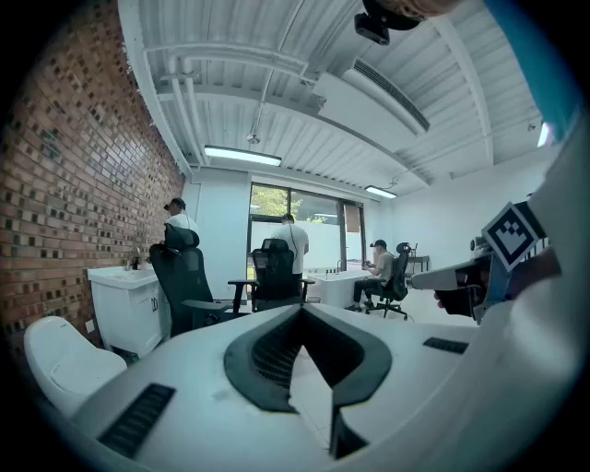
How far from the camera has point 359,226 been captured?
168.05 inches

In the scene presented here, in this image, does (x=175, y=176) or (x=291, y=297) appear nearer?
(x=291, y=297)

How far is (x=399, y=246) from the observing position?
1805 millimetres

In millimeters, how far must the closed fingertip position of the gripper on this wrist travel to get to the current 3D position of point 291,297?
1571

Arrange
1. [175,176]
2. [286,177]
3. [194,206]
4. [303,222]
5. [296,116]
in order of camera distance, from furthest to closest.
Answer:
[303,222] > [286,177] > [194,206] > [175,176] > [296,116]

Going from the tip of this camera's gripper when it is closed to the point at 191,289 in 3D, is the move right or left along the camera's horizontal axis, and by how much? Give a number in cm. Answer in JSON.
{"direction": "left", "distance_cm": 75.2}

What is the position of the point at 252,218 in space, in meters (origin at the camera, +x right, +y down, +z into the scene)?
(-1.018, -0.265, 3.052)

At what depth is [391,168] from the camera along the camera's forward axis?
278.5 cm

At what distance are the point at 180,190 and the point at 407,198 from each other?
19.796 ft

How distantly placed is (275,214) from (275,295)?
2166 mm

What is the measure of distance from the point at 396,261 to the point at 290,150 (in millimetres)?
2693

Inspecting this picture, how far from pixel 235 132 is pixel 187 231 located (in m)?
1.948

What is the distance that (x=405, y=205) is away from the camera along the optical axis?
12.543 feet

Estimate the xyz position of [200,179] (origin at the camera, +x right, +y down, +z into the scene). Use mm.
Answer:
(-2020, -1074, 2477)

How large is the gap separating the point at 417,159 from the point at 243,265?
4.382 meters

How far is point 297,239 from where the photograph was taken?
6.255ft

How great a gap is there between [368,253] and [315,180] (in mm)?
2803

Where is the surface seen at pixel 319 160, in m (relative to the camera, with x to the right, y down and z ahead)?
(0.477, -1.512, 2.815)

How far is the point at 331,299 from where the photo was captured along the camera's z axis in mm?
2194

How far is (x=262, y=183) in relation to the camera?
325.6cm

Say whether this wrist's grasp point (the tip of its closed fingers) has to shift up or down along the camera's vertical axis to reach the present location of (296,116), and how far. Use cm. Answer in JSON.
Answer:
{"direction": "up", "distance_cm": 154.1}

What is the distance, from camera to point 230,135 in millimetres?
2004

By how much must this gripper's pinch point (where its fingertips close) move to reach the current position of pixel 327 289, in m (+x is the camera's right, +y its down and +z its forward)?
(0.500, 0.924, 2.094)

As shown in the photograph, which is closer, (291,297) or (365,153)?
(291,297)

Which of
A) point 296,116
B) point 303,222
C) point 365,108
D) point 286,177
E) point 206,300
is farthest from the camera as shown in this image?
point 303,222

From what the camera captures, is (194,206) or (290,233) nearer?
(290,233)

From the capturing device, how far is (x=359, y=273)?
274.7 centimetres
